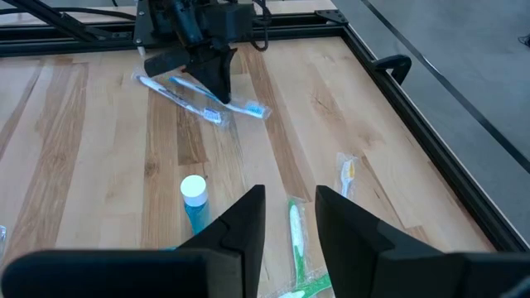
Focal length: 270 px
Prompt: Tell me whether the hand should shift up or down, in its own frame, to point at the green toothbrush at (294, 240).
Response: down

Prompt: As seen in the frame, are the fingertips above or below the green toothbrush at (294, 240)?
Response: above

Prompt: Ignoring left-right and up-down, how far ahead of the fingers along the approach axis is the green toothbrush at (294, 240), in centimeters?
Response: 15.0 centimeters

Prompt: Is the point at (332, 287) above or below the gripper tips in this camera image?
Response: below

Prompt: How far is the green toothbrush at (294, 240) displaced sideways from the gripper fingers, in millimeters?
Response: right by 22 millimeters

